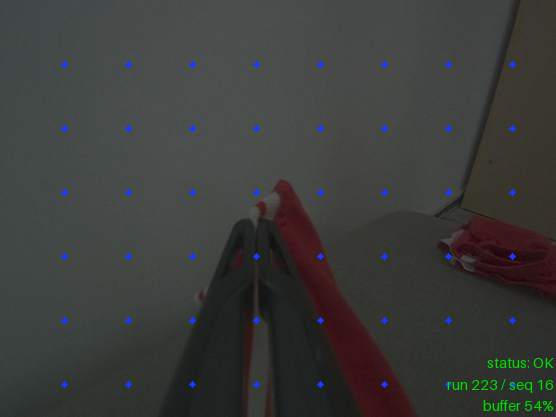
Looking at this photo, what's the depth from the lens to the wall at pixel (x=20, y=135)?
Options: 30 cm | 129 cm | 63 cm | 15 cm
30 cm
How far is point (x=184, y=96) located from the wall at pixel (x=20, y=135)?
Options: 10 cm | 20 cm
20 cm
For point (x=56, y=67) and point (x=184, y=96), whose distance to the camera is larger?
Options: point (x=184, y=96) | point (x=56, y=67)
point (x=184, y=96)
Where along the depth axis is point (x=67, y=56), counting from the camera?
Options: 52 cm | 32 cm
32 cm
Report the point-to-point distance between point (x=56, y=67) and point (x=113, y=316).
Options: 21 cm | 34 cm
34 cm
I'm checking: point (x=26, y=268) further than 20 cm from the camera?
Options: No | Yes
Yes
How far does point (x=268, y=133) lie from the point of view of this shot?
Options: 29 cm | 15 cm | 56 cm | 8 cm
56 cm
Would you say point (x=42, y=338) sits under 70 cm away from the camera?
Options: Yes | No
Yes
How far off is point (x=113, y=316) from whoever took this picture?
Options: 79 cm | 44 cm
44 cm
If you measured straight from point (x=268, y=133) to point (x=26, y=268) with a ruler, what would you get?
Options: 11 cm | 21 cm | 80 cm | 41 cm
41 cm
